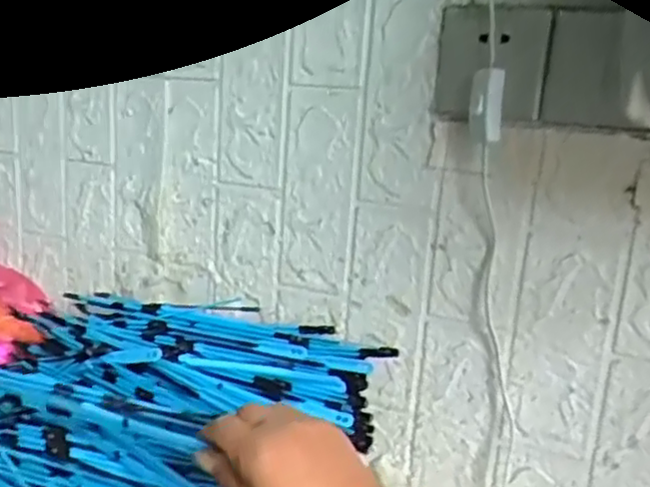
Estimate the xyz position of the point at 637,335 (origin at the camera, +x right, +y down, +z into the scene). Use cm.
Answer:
(24.7, 7.3, 55.7)

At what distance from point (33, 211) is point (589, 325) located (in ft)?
2.075

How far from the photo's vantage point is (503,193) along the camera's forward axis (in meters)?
0.577

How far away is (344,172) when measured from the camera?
0.644m

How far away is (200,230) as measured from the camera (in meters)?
0.722

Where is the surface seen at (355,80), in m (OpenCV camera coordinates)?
(0.028, -0.148, 0.622)

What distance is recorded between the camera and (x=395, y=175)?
62.3 cm

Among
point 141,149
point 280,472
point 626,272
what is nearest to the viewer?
point 280,472

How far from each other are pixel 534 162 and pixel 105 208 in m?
0.469

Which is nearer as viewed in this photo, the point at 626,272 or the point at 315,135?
the point at 626,272

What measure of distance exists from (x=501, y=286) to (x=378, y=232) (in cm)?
12.0

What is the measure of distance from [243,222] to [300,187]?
0.077m

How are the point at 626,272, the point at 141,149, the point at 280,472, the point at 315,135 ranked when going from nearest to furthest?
the point at 280,472, the point at 626,272, the point at 315,135, the point at 141,149

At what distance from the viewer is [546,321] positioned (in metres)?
0.586

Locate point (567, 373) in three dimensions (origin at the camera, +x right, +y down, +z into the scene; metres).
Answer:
(0.204, 0.110, 0.589)

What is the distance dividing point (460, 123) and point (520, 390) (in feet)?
0.779

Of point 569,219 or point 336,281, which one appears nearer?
point 569,219

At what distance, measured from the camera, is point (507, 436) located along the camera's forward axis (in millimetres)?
617

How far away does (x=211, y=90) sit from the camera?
2.244 ft

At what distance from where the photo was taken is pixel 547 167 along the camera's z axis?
56.1cm

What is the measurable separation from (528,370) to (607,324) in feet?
0.251

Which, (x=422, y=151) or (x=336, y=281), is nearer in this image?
(x=422, y=151)

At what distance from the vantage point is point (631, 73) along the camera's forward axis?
0.441 meters
